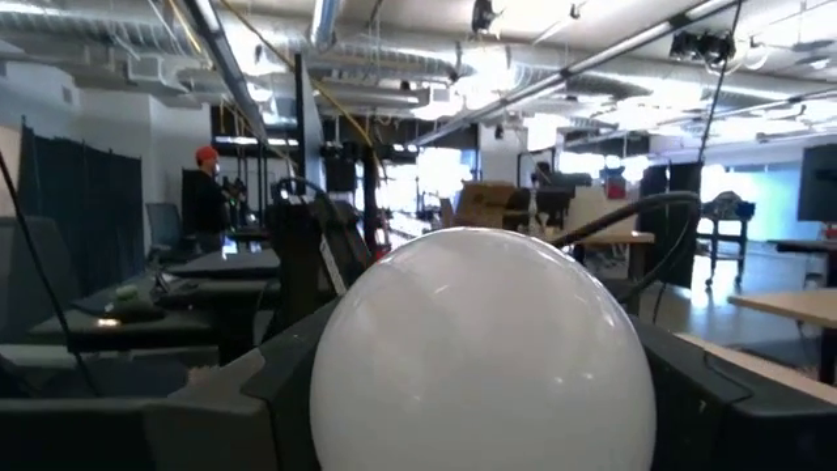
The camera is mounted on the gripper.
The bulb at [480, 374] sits 5.0 cm from the gripper's fingertips.
